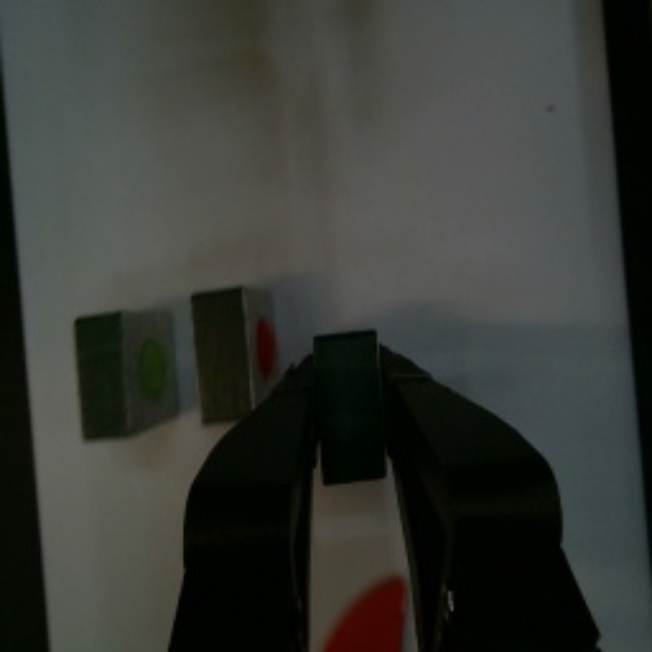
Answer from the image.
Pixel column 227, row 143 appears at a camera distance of 184mm.
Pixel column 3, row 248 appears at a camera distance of 197mm.
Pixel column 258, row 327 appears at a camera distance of 158mm.
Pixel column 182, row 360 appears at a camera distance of 186mm.
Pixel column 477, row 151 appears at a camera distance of 170mm.
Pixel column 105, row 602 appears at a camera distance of 189mm.
